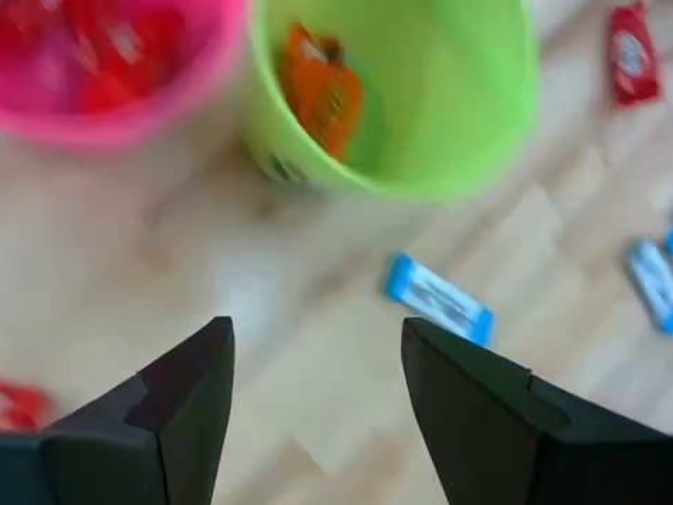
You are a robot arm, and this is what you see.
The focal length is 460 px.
### If the red candy @ <631, 48> is tapped gently on its left side as the camera sees it, so it shifts a bit, are the green cup and the red candy @ <631, 48> further apart or closer together afterwards?
further apart

### If a vertical line is drawn on the image halfway between the green cup and the red candy @ <631, 48>, is the green cup to its right or left?
left

